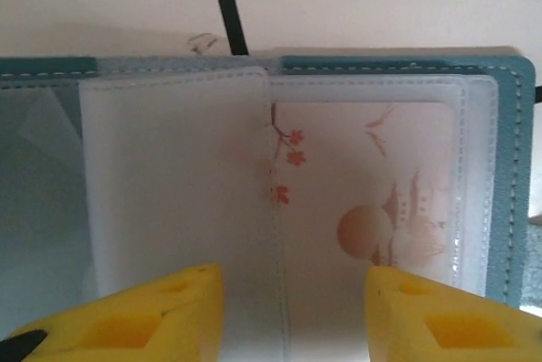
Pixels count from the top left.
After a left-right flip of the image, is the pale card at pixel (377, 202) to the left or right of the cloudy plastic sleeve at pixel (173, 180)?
left
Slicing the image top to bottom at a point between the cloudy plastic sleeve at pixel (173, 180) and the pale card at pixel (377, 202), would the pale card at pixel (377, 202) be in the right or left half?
right
